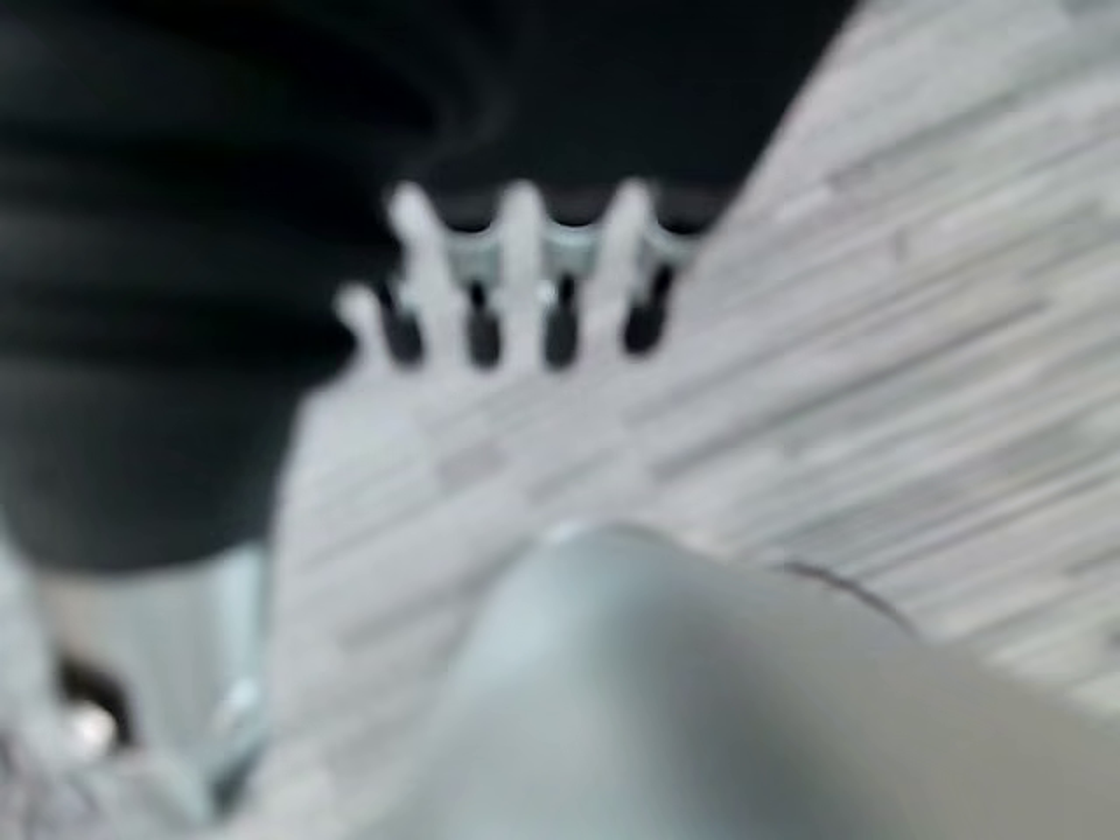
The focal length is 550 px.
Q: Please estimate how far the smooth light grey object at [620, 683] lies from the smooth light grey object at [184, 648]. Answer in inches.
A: 4.1
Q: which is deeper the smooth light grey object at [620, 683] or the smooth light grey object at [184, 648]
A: smooth light grey object at [184, 648]
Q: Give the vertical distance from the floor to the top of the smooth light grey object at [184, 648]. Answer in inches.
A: 21.4
